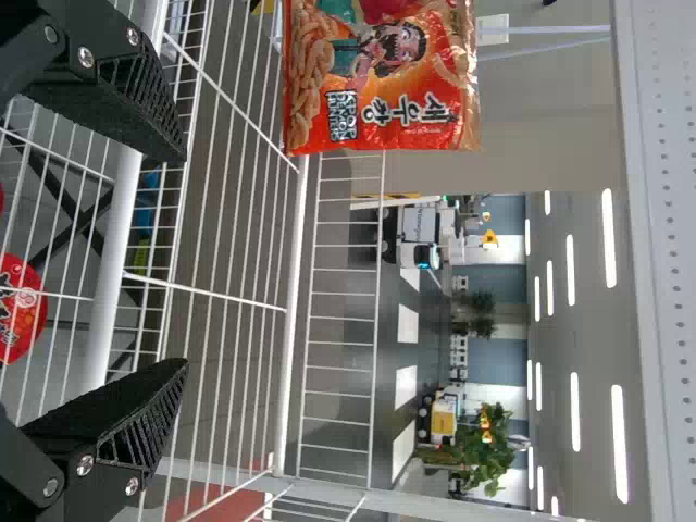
- Give me the range from the camera to the spot at pixel 621,50.
A. 44cm B. 95cm
- A.
- what is distance of the orange bag at 381,76 to the camera
A. 43cm B. 192cm C. 91cm
- A.
- Distance of the spot at pixel 317,101 from the lens?
A. 44cm B. 25cm
- A.
